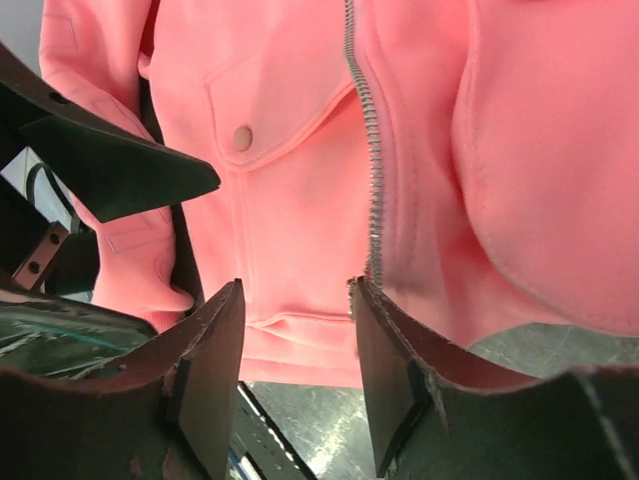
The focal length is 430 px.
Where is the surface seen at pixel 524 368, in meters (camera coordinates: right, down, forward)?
(0.089, 0.056, 0.189)

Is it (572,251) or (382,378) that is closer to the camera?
(382,378)

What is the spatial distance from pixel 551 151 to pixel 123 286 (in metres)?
0.280

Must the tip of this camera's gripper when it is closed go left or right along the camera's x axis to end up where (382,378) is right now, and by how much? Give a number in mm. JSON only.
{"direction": "right", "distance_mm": 22}

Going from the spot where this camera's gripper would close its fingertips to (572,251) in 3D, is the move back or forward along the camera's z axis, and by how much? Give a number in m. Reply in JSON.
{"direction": "back", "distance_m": 0.022}

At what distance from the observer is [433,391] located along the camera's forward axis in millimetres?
65

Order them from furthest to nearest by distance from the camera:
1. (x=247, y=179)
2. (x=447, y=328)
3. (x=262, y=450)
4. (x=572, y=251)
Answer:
(x=262, y=450), (x=247, y=179), (x=447, y=328), (x=572, y=251)

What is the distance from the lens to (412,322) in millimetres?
106

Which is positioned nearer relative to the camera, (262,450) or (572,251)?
(572,251)

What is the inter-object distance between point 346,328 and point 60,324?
143mm

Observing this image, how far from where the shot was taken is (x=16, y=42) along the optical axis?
0.533 meters

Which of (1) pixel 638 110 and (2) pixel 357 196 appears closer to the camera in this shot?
(1) pixel 638 110

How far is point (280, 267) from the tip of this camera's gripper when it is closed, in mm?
122

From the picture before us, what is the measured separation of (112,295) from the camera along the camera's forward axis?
0.306 metres

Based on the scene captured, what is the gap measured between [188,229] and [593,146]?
0.267m

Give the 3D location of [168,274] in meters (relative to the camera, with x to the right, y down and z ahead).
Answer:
(-0.118, 0.027, 0.331)

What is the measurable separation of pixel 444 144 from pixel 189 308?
0.835 feet

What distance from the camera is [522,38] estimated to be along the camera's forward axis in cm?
14.1

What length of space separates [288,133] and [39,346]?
171 millimetres

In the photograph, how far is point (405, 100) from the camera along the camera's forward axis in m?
0.149

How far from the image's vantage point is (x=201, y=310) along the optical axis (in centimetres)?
11.3

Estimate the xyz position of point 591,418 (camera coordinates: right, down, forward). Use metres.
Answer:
(0.022, 0.014, 0.035)

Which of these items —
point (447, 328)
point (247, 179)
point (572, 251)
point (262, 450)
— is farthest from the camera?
point (262, 450)

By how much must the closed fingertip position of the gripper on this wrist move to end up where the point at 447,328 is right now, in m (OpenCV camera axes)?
(0.052, 0.014, 0.003)

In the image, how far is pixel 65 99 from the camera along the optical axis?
0.639 feet

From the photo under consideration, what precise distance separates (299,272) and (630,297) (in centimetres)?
17.0

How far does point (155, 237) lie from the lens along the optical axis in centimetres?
32.0
